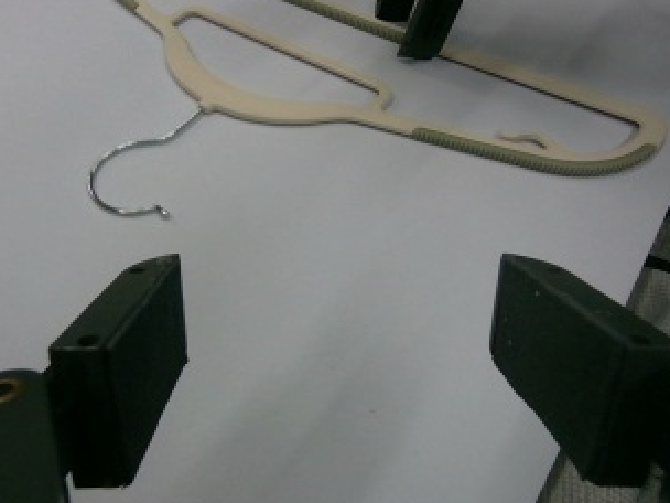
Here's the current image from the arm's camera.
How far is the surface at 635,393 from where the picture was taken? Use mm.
71
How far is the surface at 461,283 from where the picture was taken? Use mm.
204
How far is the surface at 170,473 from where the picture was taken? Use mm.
151
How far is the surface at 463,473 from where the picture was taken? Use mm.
161
